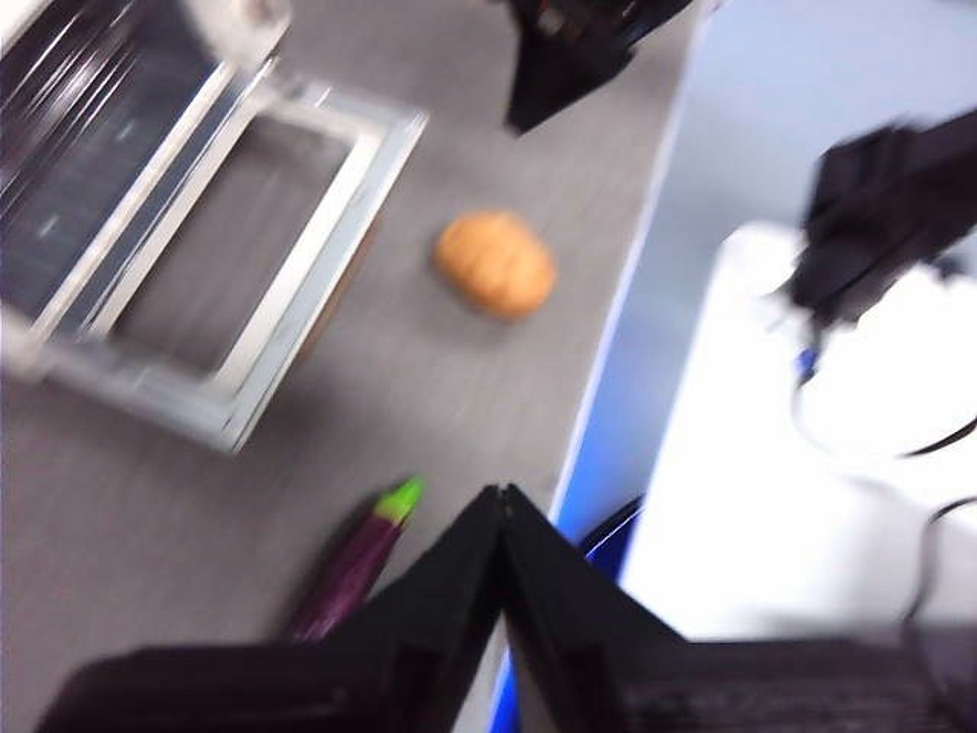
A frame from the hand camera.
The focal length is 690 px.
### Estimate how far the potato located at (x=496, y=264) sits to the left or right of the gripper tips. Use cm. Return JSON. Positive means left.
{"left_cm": 0.3}

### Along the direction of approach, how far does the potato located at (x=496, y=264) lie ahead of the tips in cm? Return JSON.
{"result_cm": 37.5}

